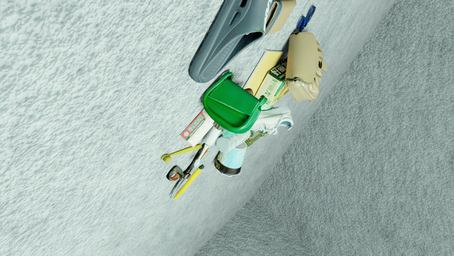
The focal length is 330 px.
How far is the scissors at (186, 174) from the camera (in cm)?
102.6
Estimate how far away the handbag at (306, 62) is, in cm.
99.9
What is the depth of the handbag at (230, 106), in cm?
77.7
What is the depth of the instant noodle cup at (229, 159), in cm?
121.1
